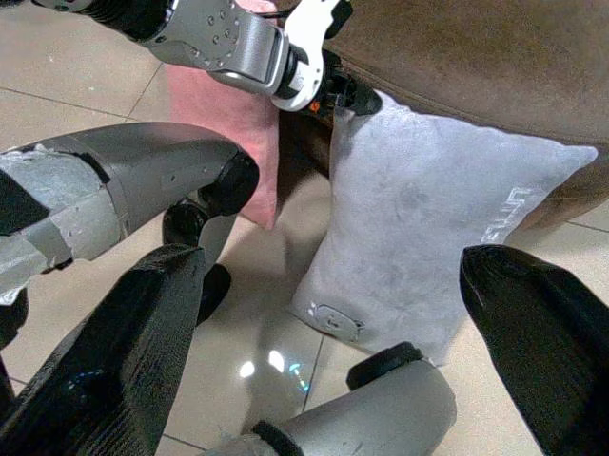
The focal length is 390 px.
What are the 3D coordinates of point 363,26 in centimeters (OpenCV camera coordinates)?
(6.8, -22.2, 42.7)

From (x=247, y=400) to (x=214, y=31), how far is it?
55.8 centimetres

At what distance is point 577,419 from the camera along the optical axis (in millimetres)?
65

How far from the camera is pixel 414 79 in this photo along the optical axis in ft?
1.365

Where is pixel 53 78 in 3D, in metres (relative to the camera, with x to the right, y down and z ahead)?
(-0.585, -0.346, 0.906)

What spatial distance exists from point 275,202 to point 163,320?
25.88 inches

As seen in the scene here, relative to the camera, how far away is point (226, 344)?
0.669 metres

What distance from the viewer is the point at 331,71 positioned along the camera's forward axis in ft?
1.164

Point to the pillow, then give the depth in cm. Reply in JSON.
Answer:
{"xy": [428, 229], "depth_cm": 42.6}

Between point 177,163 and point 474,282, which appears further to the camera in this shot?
point 177,163

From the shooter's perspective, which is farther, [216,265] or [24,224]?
[216,265]

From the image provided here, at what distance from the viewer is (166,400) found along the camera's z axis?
0.078 meters

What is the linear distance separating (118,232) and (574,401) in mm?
342

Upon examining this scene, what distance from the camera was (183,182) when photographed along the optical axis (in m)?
0.399

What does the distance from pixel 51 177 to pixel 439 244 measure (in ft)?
1.225

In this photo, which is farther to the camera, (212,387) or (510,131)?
(212,387)

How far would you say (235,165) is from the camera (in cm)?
46.4

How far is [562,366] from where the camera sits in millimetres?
67
